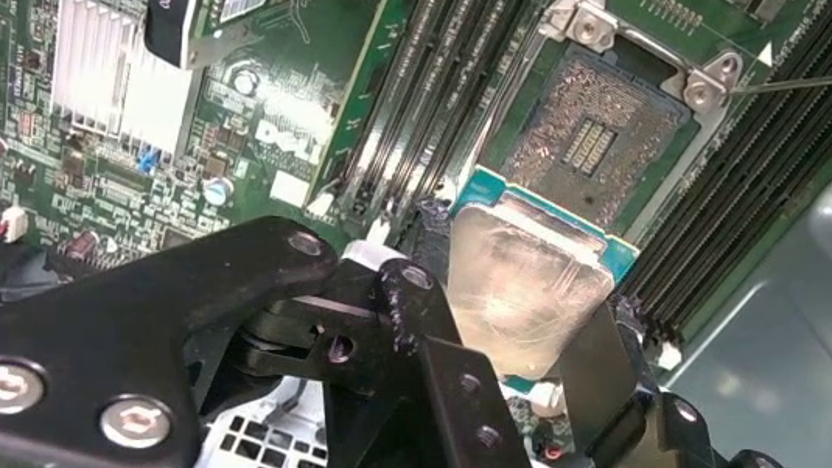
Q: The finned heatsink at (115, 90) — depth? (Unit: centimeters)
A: 21.3 centimeters.
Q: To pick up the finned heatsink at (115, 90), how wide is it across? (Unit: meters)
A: 0.047 meters.
